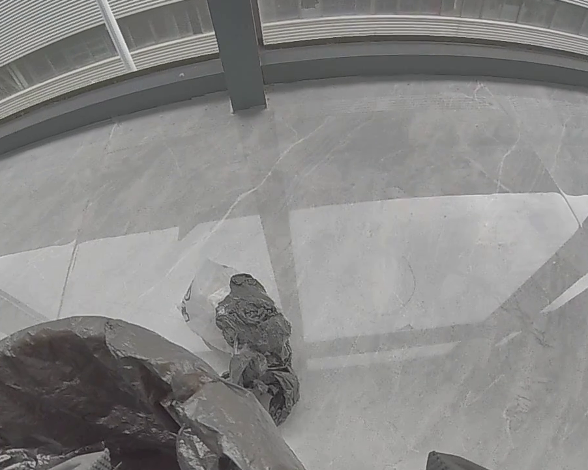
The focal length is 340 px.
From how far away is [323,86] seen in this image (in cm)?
65.2

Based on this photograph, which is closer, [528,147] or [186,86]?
[528,147]

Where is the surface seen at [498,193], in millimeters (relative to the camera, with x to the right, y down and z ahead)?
(305, -69, 471)

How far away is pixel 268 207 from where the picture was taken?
47.9 centimetres

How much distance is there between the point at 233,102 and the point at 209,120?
5.5 cm

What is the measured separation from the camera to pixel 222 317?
0.303m

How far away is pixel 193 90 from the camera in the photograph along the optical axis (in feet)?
2.183

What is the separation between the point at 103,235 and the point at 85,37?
458mm

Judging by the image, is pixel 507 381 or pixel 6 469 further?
pixel 507 381

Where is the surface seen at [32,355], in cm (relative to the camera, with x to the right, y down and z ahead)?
(-13.5, 5.8, 13.5)

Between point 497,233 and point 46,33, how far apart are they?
0.900m

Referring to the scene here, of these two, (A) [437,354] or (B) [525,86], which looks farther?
(B) [525,86]

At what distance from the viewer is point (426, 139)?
54.3cm

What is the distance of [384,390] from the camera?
0.329 m

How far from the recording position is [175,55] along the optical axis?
0.676 m

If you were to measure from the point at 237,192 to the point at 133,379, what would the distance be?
39.8cm

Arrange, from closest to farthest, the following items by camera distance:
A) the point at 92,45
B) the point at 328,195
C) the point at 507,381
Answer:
the point at 507,381, the point at 328,195, the point at 92,45

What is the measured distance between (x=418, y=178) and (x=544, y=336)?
275 mm

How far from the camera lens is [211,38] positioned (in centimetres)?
66.1

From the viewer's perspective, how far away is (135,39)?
625 mm

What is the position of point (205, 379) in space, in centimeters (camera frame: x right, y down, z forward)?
(-3.5, 5.6, 12.0)

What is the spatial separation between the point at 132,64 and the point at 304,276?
0.624 meters

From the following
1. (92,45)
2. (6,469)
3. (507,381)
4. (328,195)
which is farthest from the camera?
(92,45)
